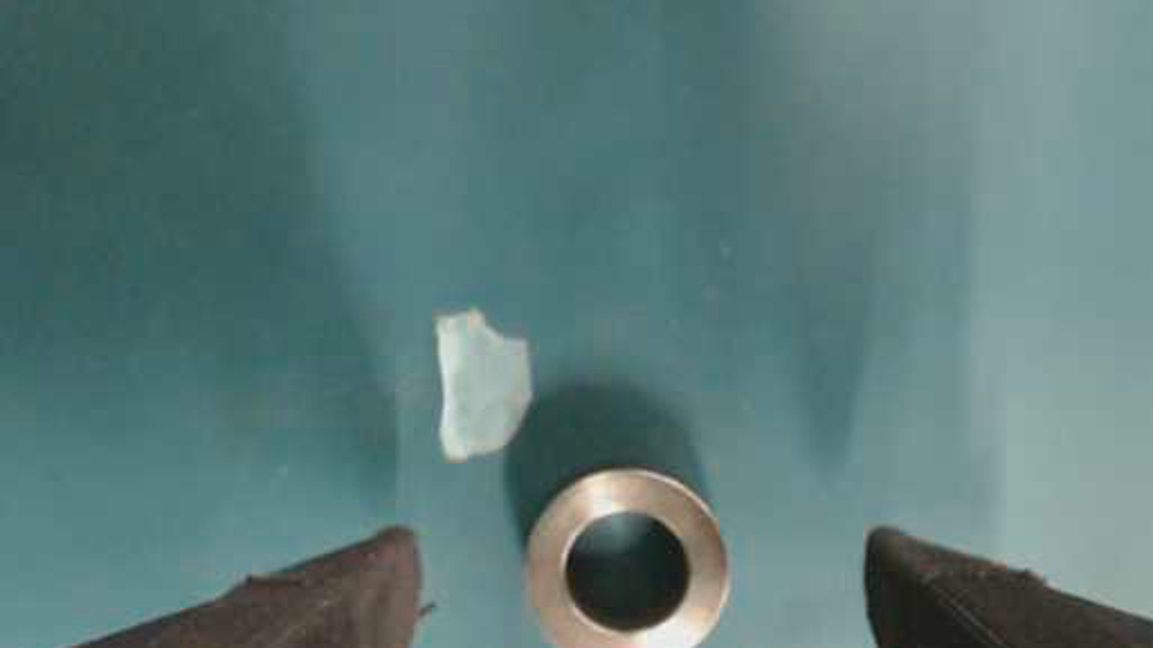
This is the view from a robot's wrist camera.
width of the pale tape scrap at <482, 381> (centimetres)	1
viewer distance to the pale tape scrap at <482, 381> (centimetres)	18
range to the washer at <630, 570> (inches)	7
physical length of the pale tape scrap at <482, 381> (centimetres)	2
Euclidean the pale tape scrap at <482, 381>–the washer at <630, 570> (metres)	0.03
